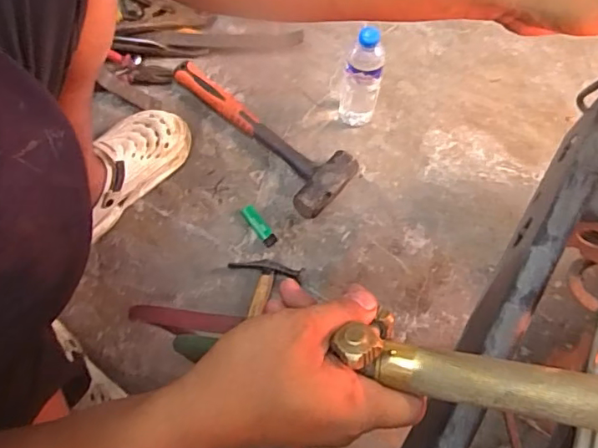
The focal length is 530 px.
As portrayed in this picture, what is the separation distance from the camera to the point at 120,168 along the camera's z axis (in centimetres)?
82.6

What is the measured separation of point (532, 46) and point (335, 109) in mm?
407

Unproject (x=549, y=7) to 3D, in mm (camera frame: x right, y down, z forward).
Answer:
(141, -122, 298)

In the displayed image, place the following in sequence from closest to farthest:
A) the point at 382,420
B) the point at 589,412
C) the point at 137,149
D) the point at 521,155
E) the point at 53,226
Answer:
the point at 589,412 → the point at 382,420 → the point at 53,226 → the point at 137,149 → the point at 521,155

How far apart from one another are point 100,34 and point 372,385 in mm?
559

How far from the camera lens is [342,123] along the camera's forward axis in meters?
0.97

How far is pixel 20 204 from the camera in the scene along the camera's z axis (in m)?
0.41

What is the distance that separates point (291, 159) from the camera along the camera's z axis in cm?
91.2

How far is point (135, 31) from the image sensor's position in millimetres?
963

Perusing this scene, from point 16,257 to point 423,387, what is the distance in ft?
1.02

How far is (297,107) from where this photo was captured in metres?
0.97

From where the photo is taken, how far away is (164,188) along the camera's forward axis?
923 mm

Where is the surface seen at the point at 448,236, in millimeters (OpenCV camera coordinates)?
(255, 22, 899)

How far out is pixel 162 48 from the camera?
0.99 metres

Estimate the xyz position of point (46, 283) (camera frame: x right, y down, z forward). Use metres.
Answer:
(-0.211, 0.050, 0.441)

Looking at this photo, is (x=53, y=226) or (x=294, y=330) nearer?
(x=294, y=330)

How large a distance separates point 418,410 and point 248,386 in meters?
0.11

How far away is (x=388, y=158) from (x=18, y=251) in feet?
2.21

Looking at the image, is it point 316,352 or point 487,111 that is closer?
point 316,352

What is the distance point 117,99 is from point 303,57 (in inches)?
14.34

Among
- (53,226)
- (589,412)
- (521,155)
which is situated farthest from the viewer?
(521,155)

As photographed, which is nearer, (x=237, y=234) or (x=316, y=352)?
(x=316, y=352)

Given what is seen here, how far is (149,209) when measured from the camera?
90.6 cm
